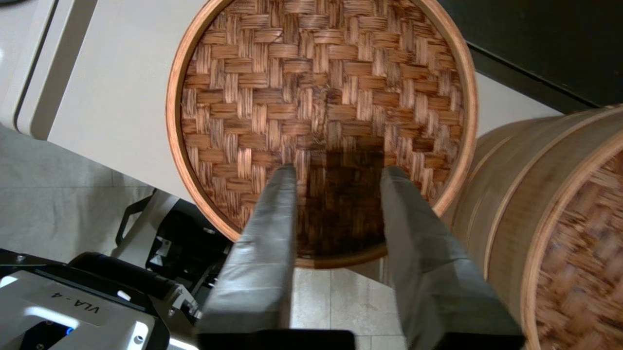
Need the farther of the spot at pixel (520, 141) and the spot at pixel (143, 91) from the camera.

The spot at pixel (143, 91).

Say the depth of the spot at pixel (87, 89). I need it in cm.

34.2 cm.

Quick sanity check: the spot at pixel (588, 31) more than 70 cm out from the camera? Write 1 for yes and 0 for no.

0

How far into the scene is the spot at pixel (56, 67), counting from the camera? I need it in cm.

33.6 cm.

